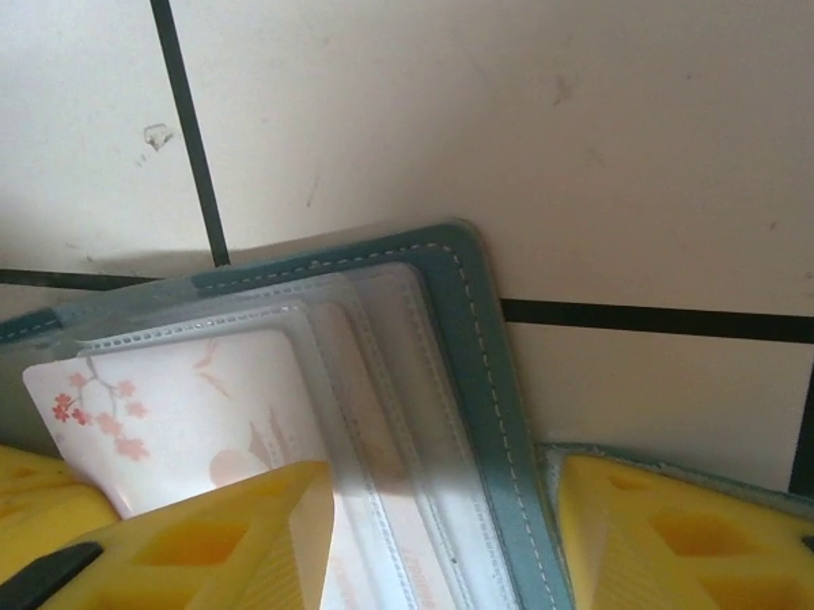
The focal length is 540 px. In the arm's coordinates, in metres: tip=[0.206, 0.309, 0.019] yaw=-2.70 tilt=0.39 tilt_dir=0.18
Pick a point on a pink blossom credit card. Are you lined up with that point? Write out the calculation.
Pink blossom credit card: pixel (161, 425)
Going straight down, the gripper lands at: (446, 487)
Gap right in the image: about -0.053 m
Gap up in the image: about 0.006 m
Image right, in the arm's axes = (cos(yaw), sin(yaw)) = (cos(-2.70), sin(-2.70)) = (-0.904, -0.427)
Image up, in the arm's axes = (-sin(yaw), cos(yaw)) = (0.427, -0.904)
Move = gap right * image right + gap up * image up = -0.053 * (-0.904, -0.427) + 0.006 * (0.427, -0.904) = (0.050, 0.017) m
Target = tip + move = (0.206, 0.309) + (0.050, 0.017) = (0.256, 0.326) m
Distance to move = sqrt(0.050^2 + 0.017^2) = 0.053 m
Lined up (within 0.02 m)? 0.053 >= 0.02, so no
